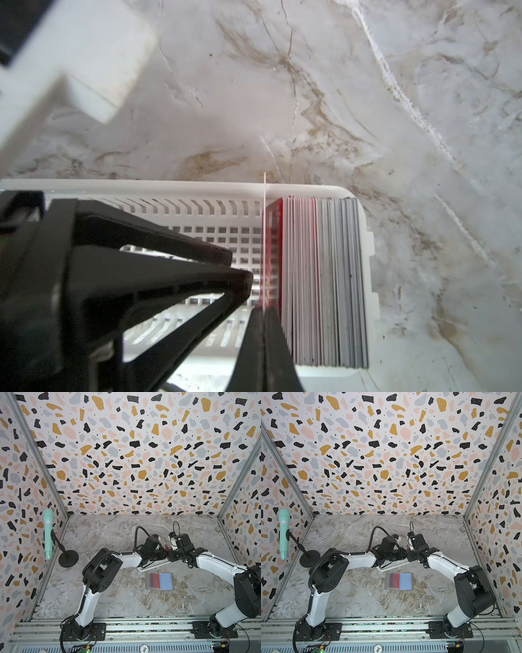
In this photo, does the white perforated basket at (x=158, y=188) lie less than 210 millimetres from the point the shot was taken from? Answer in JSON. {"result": true}
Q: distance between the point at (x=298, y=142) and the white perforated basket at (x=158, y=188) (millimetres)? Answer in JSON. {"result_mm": 121}
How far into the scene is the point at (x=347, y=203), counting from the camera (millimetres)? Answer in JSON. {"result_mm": 130}
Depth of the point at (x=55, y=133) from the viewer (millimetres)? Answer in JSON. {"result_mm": 206}
